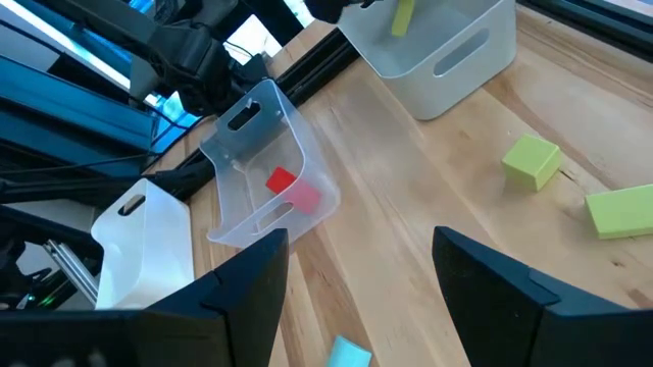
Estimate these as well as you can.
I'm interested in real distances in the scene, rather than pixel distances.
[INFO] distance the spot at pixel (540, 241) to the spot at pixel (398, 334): 13.6 cm.
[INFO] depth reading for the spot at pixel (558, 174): 26.7 cm.
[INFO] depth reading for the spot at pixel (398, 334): 27.7 cm.
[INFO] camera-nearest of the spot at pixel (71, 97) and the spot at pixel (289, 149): The spot at pixel (289, 149).
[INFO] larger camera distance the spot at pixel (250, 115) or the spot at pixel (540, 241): The spot at pixel (250, 115).
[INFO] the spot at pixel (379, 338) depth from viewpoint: 28.4 cm.
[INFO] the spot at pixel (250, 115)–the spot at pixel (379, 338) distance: 33.9 cm.
